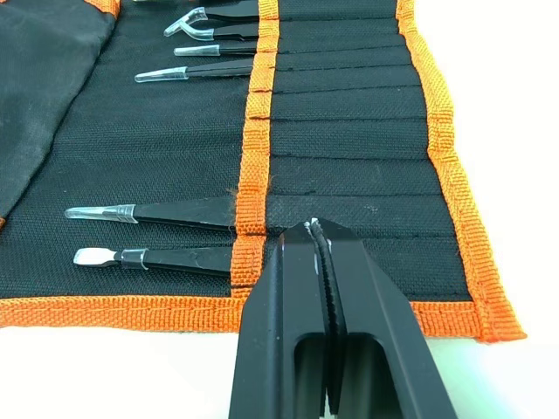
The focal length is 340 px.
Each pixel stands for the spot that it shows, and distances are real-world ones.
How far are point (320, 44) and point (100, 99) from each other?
0.108 m

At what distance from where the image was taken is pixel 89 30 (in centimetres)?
17.9

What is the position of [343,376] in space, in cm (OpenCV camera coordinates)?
(1.2, 3.1, 6.3)

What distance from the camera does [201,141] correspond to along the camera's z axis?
135 mm

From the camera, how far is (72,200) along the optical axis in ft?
0.412

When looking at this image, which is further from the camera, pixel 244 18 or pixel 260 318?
pixel 244 18

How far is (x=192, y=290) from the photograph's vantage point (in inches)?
4.10

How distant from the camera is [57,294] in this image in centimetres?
10.6

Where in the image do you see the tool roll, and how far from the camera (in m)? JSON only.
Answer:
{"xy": [350, 130], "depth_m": 0.131}

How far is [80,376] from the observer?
9.4 cm

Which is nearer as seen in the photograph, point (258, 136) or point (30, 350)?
point (30, 350)

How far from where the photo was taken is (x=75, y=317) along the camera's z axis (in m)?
0.102

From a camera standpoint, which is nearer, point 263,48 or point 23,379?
point 23,379

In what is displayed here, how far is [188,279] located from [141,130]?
7.0 centimetres

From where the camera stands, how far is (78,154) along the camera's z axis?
0.139 meters

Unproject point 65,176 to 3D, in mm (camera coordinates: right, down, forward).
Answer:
(-84, -12, 133)

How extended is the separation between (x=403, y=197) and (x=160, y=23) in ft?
0.535

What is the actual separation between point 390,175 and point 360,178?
1.1 cm
